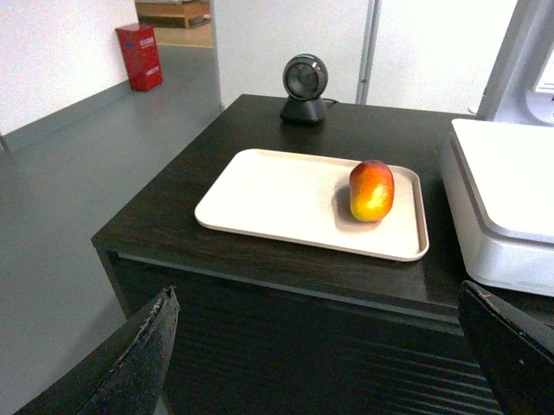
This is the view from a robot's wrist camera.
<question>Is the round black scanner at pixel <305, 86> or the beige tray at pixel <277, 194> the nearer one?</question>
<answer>the beige tray</answer>
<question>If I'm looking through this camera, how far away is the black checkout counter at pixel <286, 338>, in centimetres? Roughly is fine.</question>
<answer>44 centimetres</answer>
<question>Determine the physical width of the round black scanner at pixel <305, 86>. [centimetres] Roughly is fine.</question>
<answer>8 centimetres</answer>
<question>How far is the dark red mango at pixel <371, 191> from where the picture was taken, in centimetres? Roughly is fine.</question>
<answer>44 centimetres</answer>
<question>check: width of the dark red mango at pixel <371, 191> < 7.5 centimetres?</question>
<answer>yes</answer>
